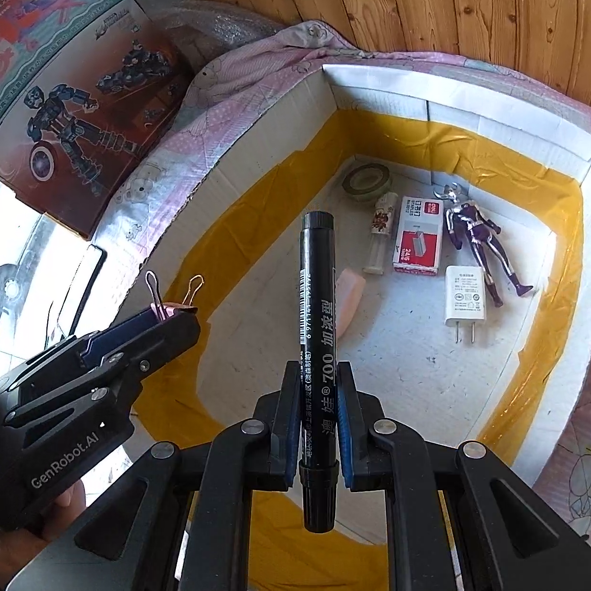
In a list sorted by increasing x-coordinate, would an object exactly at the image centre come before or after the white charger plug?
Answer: before
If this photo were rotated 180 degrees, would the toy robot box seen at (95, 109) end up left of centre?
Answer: no
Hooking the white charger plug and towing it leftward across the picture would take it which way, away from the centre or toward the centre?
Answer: toward the centre
